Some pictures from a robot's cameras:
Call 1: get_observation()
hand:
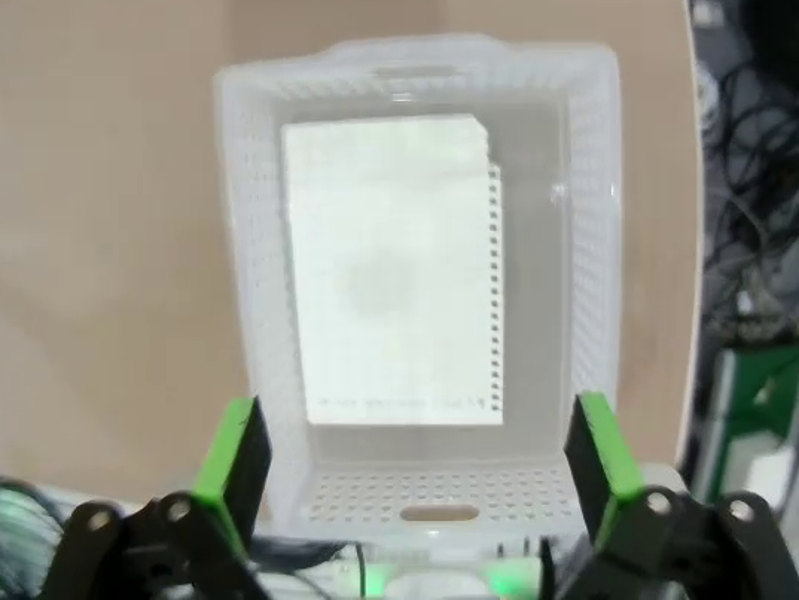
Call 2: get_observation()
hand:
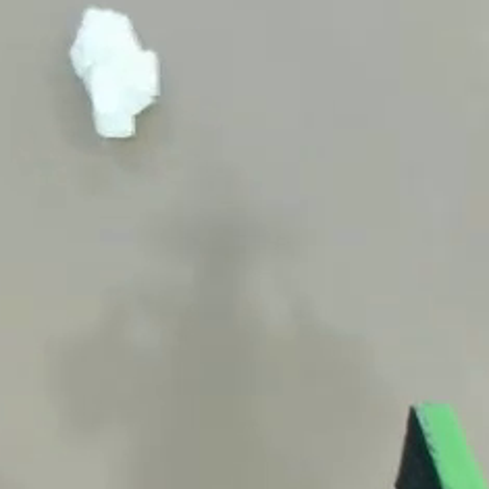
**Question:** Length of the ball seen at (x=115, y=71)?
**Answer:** Around 2.7 inches

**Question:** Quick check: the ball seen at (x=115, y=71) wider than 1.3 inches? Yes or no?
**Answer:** Yes

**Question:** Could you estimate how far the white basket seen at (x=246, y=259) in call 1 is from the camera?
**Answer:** Around 11.3 inches

